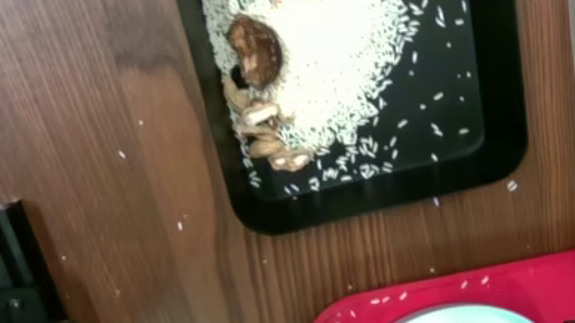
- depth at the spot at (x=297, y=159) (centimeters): 32.5
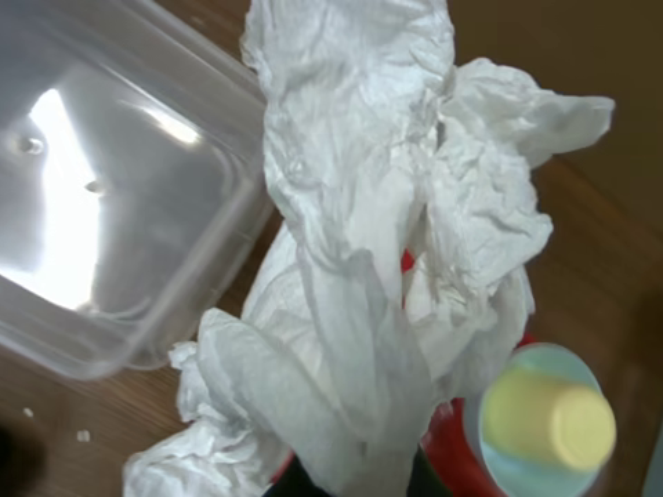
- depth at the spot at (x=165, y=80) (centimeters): 33.9
